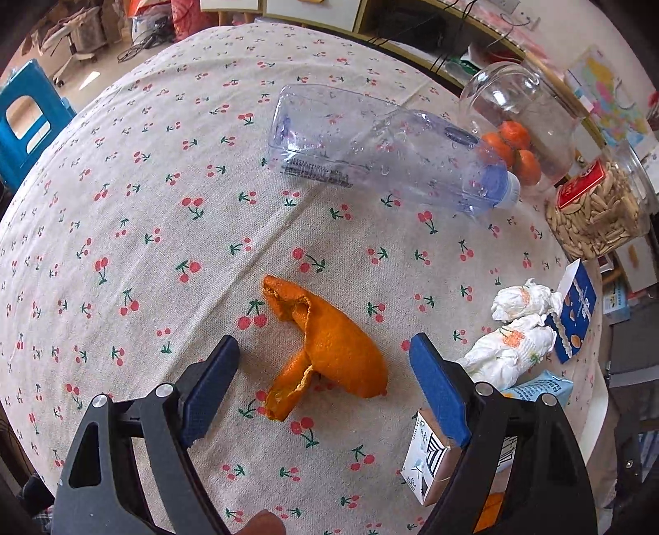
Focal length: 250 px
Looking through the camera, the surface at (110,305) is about 11.1cm away.
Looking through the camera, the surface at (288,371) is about 11.6cm away.
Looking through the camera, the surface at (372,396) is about 11.7cm away.
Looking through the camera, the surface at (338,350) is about 11.2cm away.
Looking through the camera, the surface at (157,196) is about 13.7cm away.
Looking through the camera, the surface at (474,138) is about 13.4cm away.
